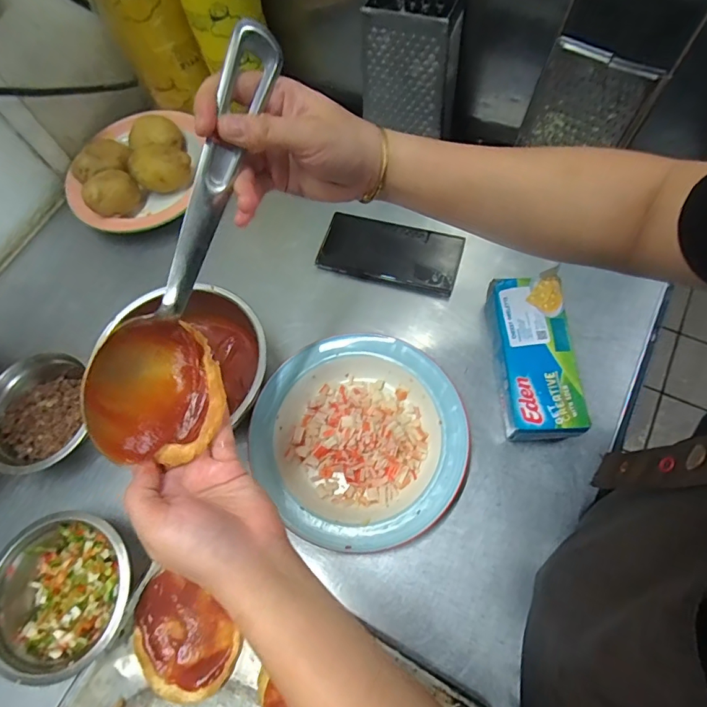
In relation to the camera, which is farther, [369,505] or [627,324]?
[627,324]

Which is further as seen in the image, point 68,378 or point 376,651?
point 68,378

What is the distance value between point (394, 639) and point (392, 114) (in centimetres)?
54.6

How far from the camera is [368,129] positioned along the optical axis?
12.36 inches

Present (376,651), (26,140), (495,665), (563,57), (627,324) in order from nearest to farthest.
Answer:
(376,651) → (495,665) → (563,57) → (627,324) → (26,140)

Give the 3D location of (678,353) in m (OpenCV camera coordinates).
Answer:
(0.909, -0.001, 1.271)

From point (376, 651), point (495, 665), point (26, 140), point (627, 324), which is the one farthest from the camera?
point (26, 140)

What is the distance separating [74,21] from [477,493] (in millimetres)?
718

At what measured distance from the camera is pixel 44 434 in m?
0.481

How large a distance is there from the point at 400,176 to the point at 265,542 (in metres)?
0.266

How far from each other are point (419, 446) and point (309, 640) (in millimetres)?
223

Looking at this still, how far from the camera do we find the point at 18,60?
1.768 feet

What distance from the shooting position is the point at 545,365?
434 millimetres

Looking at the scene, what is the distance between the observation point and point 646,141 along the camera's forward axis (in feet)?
1.710

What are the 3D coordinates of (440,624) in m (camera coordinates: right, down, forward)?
(0.078, 0.242, 0.405)

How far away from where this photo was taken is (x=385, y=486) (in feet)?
1.445

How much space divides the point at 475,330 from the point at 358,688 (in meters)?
0.359

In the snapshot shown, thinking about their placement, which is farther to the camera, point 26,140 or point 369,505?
point 26,140

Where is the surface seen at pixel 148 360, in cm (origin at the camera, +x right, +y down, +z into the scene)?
(-13.3, 0.5, 29.4)

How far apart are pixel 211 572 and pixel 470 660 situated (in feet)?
0.870

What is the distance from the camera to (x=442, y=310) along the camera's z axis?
0.523 m

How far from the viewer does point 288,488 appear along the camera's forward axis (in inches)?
17.23

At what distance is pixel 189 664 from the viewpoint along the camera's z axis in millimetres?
401
